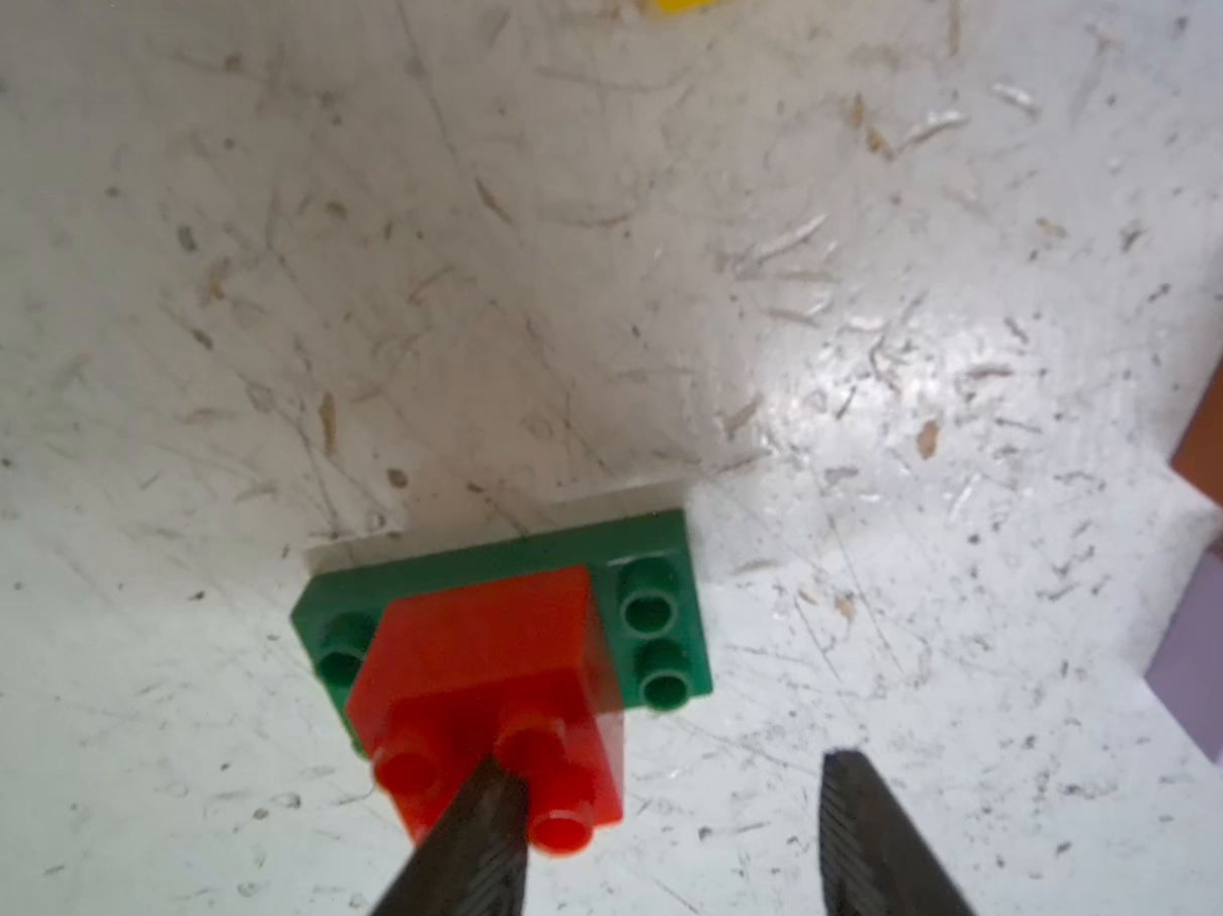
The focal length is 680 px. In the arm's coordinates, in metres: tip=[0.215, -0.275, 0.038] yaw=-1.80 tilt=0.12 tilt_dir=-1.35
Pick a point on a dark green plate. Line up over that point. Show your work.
Dark green plate: at (648, 627)
Spot straight below the gripper: (664, 687)
Offset right in the image ≈ -0.003 m
Offset up in the image ≈ 0.012 m
Image right, in the arm's axes = (cos(yaw), sin(yaw)) = (cos(-1.80), sin(-1.80)) = (-0.227, -0.974)
Image up, in the arm's axes = (-sin(yaw), cos(yaw)) = (0.974, -0.227)
Move = offset right × image right + offset up × image up = -0.003 × (-0.227, -0.974) + 0.012 × (0.974, -0.227) = (0.012, 0.000) m
New position = tip + move = (0.215, -0.275) + (0.012, 0.000) = (0.227, -0.275) m
Length of the move = √(0.012² + 0.000²) = 0.012 m
Lined up to begin with (within 0.02 m)? 0.012 < 0.02, so yes
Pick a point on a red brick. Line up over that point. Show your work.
Red brick: at (490, 693)
Spot straight below the gripper: (664, 687)
Offset right in the image ≈ -0.024 m
Offset up in the image ≈ 0.017 m
Image right, in the arm's axes = (cos(yaw), sin(yaw)) = (cos(-1.80), sin(-1.80)) = (-0.227, -0.974)
Image up, in the arm's axes = (-sin(yaw), cos(yaw)) = (0.974, -0.227)
Move = offset right × image right + offset up × image up = -0.024 × (-0.227, -0.974) + 0.017 × (0.974, -0.227) = (0.022, 0.020) m
New position = tip + move = (0.215, -0.275) + (0.022, 0.020) = (0.237, -0.255) m
Length of the move = √(0.022² + 0.020²) = 0.030 m
Lined up to begin with (within 0.02 m)? 0.030 ≥ 0.02, so no
